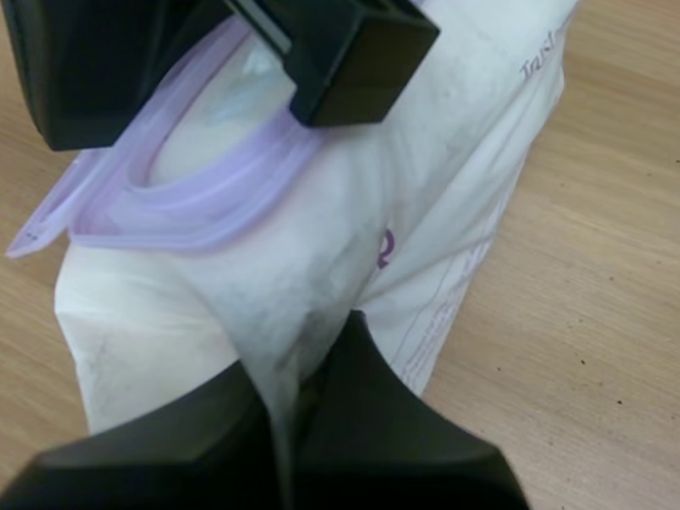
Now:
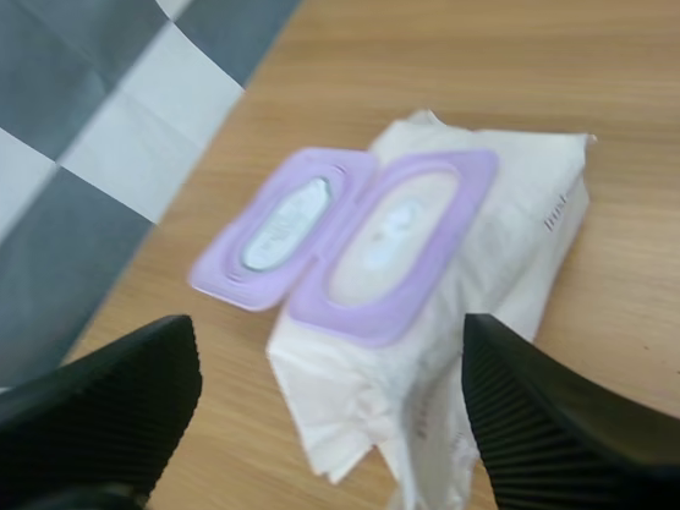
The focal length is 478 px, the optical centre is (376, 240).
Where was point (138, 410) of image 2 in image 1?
on the gripper
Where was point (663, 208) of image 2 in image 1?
[631, 182]
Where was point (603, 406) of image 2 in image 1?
on the gripper
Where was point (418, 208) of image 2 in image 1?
hidden
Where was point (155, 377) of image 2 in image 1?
on the gripper
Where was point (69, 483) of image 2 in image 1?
on the gripper
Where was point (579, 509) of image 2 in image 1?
on the gripper
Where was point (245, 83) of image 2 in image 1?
out of view
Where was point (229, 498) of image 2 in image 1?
out of view
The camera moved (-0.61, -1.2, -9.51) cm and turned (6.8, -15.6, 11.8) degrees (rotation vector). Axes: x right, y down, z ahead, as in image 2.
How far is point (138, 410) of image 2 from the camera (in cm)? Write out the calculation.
Same point in image 1: it moves with the camera, so can't triangulate
Estimated depth: about 8.7 cm
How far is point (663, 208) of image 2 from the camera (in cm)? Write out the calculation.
Same point in image 1: (631, 182)
Lens distortion: small
Corrected for the turn = (631, 182) rotated by (-6.8, 15.6, -11.8) degrees = (809, 157)
Disparity in x = 809 - 663 = 146 px
Pixels from centre = 809 - 376 = 433 px
Depth = (focal length * move right - pixels from centre * move ahead) / disparity = (478 * (-0.61) - 433 * (-9.51)) / 146 = (-291.58 - (-4117.83)) / 146 = 3826.25 / 146 = 26.2 cm
